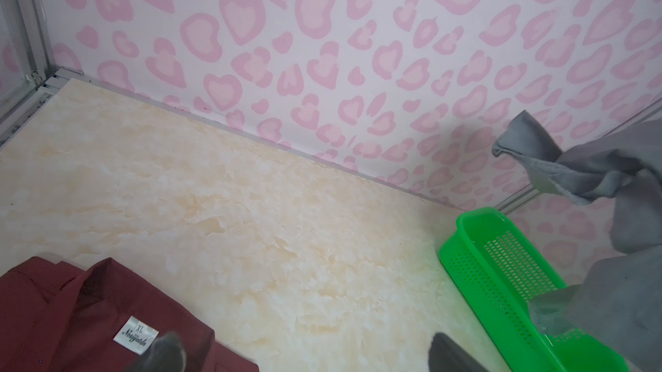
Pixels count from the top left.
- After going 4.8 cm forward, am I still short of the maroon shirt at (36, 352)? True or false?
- True
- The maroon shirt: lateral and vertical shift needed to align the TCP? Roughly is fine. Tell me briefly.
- 23 cm left and 12 cm down, roughly.
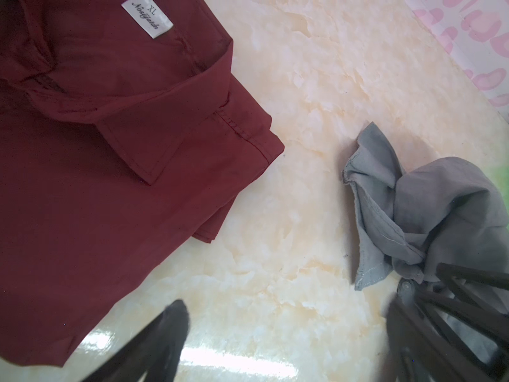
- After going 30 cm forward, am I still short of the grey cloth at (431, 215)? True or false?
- False
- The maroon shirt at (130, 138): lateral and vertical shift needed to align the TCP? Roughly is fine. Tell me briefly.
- 11 cm left and 5 cm up, roughly.
